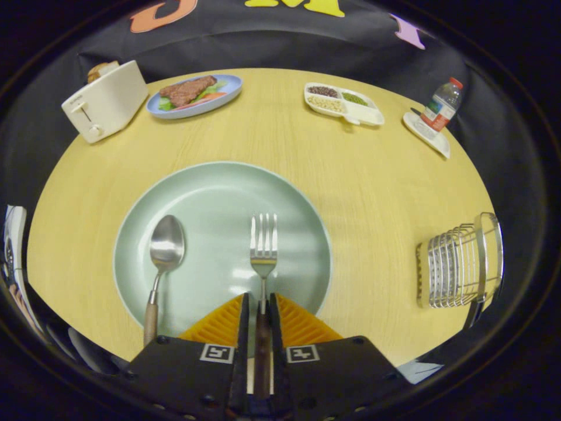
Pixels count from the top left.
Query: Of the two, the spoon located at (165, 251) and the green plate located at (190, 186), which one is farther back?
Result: the green plate
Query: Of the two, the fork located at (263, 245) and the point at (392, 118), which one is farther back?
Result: the point at (392, 118)
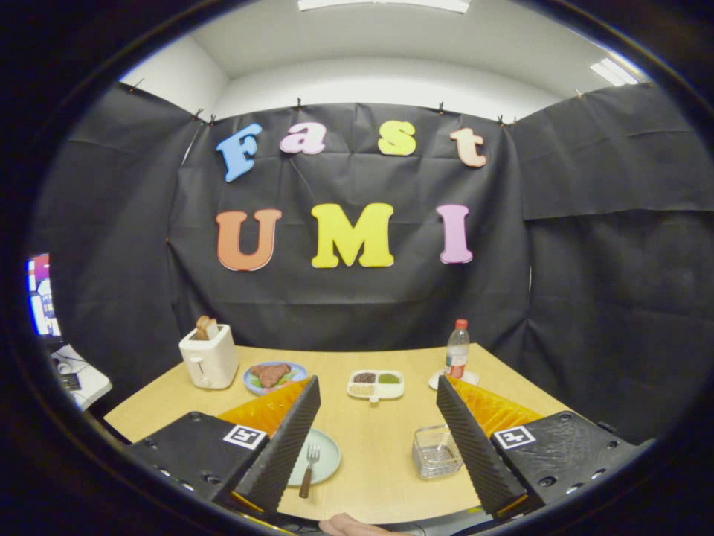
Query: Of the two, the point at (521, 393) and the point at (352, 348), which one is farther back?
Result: the point at (352, 348)
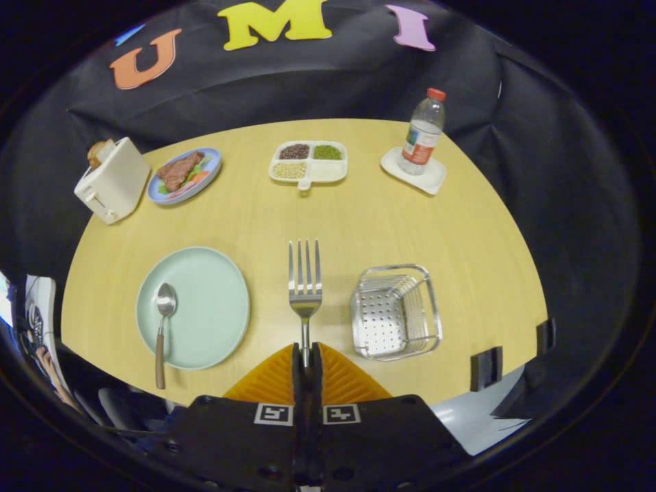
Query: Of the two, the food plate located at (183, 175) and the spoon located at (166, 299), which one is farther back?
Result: the food plate
